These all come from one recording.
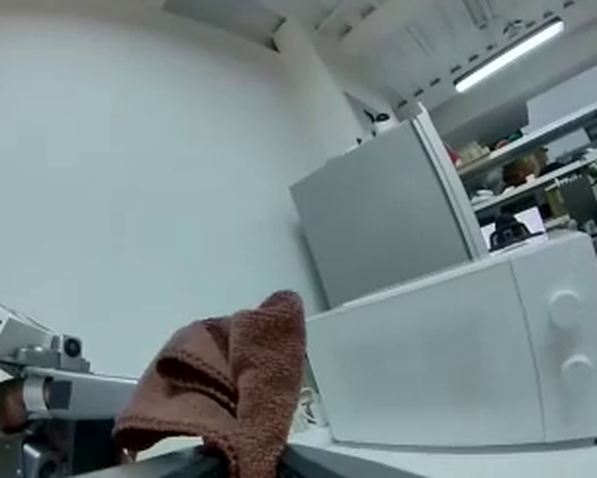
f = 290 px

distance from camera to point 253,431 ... 8.1 cm
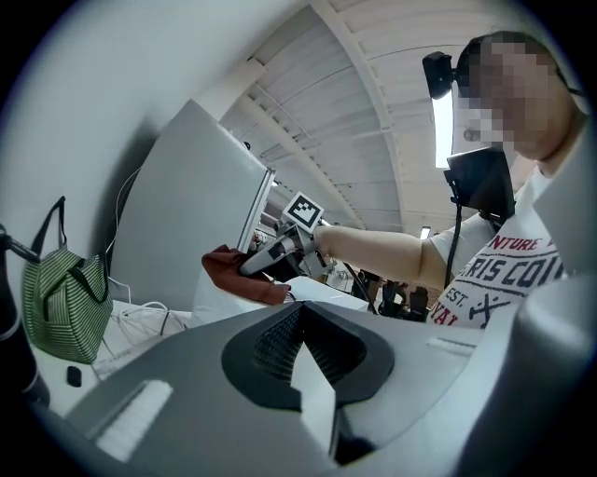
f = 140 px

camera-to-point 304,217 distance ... 25.2 cm
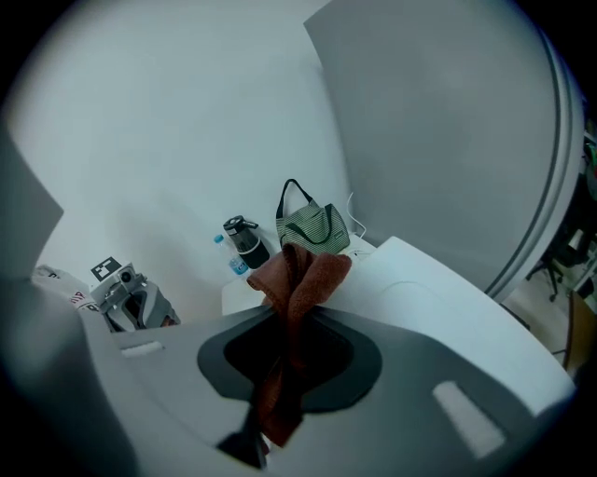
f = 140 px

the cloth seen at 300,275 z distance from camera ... 10.6 cm
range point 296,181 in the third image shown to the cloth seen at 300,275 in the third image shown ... 44.3 cm
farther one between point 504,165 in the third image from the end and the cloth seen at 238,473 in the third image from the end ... Point 504,165 in the third image from the end
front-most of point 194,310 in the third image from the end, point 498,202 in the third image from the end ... Point 194,310 in the third image from the end
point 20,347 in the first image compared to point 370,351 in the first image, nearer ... Point 20,347 in the first image
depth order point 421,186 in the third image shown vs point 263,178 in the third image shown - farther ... Point 263,178 in the third image shown
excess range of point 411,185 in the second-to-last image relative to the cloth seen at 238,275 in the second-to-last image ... 196.0 cm
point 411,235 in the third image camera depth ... 35.8 cm
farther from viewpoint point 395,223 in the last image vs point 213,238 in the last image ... Point 213,238 in the last image
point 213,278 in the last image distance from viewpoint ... 52.9 cm
